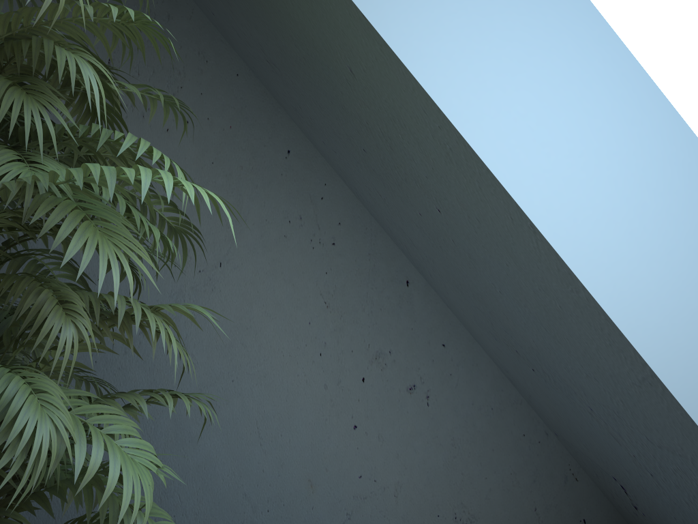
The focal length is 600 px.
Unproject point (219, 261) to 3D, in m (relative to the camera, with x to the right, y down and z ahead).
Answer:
(-0.44, 0.00, 2.06)

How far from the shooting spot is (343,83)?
1.34 m

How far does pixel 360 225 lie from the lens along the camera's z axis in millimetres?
2125

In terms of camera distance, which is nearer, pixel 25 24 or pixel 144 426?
pixel 25 24

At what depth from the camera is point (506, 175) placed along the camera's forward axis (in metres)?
1.02

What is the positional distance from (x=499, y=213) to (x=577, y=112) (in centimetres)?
22

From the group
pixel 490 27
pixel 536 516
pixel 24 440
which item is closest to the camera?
pixel 24 440

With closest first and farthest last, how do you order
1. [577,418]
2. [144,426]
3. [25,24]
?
[25,24]
[577,418]
[144,426]

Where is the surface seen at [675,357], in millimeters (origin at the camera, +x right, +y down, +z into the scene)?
(567, 165, 1051)

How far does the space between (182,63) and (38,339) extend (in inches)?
56.8

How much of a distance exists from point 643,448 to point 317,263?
114 cm

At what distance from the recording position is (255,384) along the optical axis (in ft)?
6.79

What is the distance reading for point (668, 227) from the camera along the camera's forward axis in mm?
1055

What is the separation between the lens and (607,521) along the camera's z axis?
2.20 metres

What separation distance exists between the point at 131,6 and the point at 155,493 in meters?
1.64

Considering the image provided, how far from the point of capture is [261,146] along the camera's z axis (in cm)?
209

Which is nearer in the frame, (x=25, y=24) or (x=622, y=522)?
(x=25, y=24)

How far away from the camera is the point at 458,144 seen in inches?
41.6

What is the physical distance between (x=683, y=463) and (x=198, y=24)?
1914 millimetres

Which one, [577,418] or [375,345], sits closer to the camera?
[577,418]

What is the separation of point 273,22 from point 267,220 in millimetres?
769

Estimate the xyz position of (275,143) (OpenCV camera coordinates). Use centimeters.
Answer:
(-25, -41, 210)

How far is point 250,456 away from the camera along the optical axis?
2061 millimetres
